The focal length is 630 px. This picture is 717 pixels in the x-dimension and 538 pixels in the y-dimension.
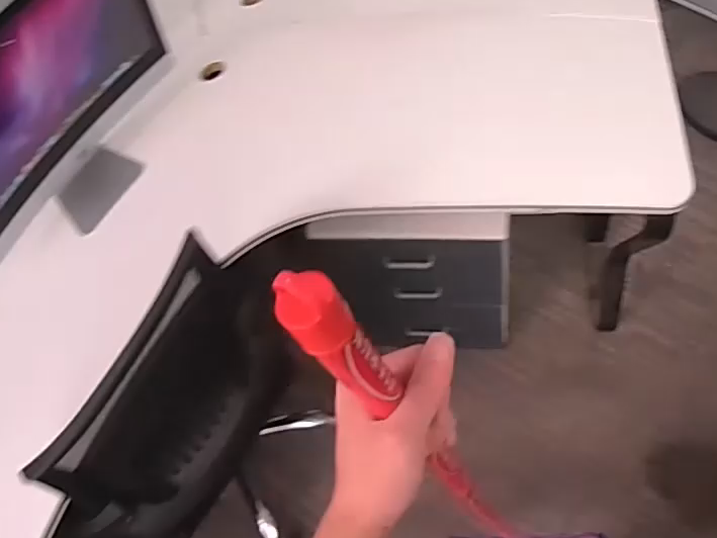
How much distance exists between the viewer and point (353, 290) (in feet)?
5.31

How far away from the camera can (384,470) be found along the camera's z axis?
0.31m

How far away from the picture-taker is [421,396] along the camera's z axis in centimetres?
31.2

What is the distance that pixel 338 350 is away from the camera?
0.813 ft

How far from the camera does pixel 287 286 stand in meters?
0.22

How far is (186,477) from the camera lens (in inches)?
39.86

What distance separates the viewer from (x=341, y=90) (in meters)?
1.16
